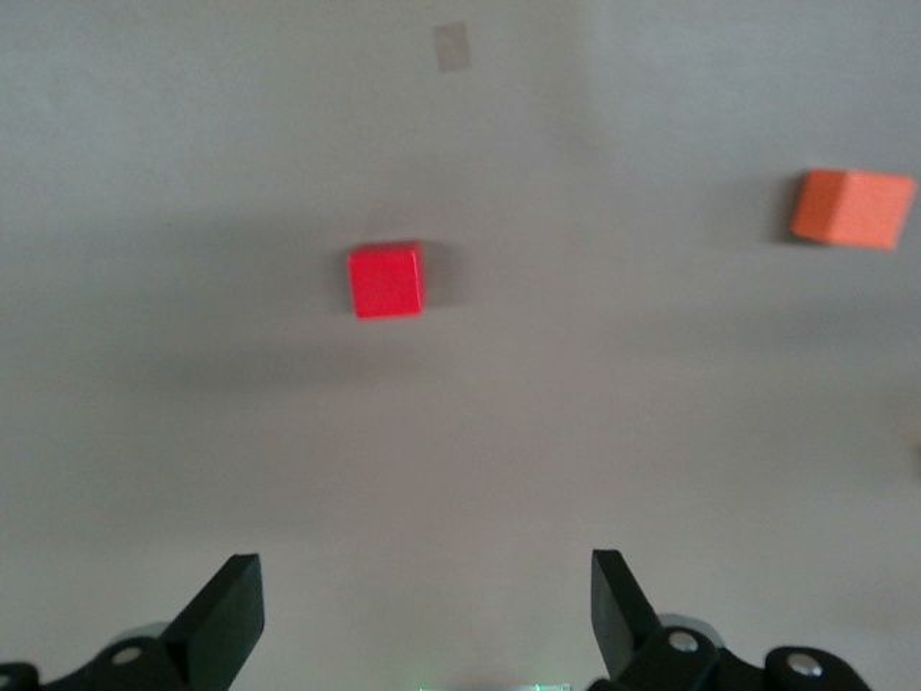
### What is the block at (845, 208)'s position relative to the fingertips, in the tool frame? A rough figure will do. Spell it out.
Right by twenty-eight centimetres, up by fourteen centimetres, forward by twenty-four centimetres

